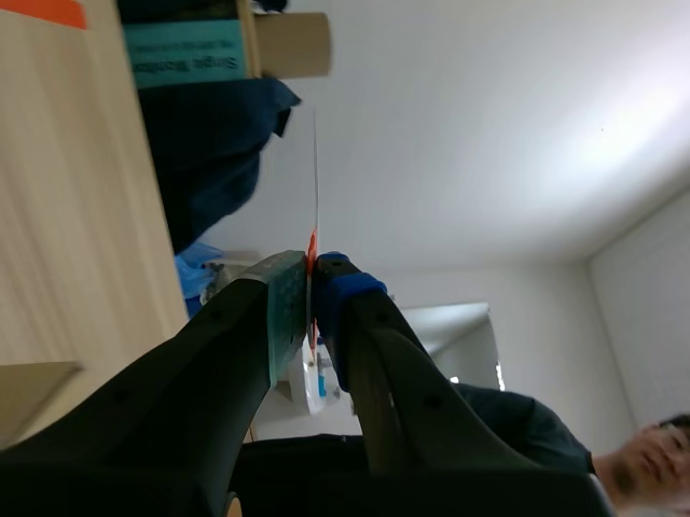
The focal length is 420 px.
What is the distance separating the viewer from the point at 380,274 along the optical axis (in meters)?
2.606

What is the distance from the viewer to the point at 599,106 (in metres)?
1.317

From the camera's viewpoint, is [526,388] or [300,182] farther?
[526,388]

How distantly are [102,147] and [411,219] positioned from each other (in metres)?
1.684

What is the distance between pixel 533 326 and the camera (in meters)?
2.533

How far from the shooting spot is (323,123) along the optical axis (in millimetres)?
1330

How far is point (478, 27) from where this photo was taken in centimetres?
103.9

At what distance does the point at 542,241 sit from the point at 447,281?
0.613 meters

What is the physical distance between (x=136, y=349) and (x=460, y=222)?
1812mm

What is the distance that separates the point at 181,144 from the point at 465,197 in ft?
4.864

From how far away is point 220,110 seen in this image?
495 mm

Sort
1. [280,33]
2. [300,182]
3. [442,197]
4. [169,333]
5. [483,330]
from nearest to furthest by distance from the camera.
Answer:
[169,333]
[280,33]
[300,182]
[442,197]
[483,330]

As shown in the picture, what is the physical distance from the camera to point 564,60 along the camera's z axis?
3.760 feet

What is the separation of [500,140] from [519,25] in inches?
18.41

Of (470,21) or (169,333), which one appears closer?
(169,333)

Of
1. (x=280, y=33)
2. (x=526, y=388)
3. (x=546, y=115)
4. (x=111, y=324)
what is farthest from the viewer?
(x=526, y=388)

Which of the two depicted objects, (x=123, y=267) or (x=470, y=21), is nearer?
(x=123, y=267)

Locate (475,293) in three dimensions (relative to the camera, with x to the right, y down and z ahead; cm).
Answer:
(77.1, 23.1, 261.4)

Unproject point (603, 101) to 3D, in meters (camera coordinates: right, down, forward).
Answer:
(0.784, -0.482, 1.297)

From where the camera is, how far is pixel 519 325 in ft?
8.337

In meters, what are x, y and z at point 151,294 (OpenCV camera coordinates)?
(-0.205, 0.039, 0.431)

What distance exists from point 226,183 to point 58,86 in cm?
29.3

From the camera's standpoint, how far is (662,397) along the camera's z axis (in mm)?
2084
